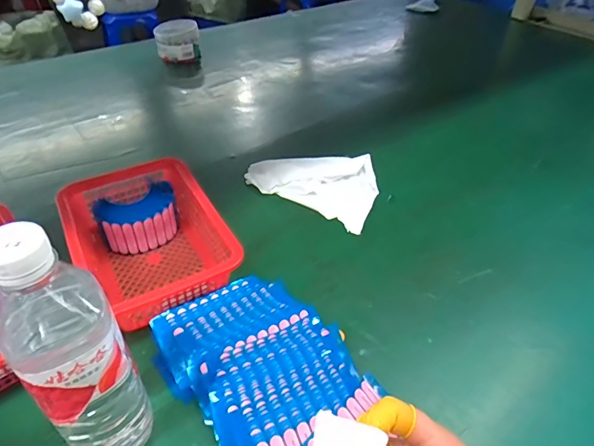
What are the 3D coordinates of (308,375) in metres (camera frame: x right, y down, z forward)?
(0.010, 0.135, 0.376)

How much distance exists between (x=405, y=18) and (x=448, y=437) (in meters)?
1.345

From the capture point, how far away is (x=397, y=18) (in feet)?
4.304

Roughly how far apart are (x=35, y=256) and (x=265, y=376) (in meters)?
0.222

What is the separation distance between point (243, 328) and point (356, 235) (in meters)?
0.216

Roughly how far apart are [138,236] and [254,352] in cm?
21.8

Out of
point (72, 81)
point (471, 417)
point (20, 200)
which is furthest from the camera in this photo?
point (72, 81)

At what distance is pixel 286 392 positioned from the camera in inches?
14.39

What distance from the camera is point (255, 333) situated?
1.327ft

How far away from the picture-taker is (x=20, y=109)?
2.728 feet

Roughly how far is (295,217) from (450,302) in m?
0.230

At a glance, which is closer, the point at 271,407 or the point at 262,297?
the point at 271,407

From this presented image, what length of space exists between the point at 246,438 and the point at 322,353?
0.098 meters

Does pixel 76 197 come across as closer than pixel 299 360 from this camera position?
No

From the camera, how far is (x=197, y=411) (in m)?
0.382

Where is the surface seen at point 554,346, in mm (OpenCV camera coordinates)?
(272, 131, 451)

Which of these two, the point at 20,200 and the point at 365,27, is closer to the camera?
the point at 20,200

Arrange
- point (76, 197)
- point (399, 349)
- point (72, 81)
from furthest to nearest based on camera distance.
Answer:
point (72, 81), point (76, 197), point (399, 349)

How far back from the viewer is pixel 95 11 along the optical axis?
266 millimetres

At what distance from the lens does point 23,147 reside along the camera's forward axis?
697 millimetres

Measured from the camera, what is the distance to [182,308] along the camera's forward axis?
0.424m

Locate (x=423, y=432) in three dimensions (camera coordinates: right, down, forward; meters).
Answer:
(0.076, 0.126, 0.257)

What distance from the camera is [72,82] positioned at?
1.046 meters
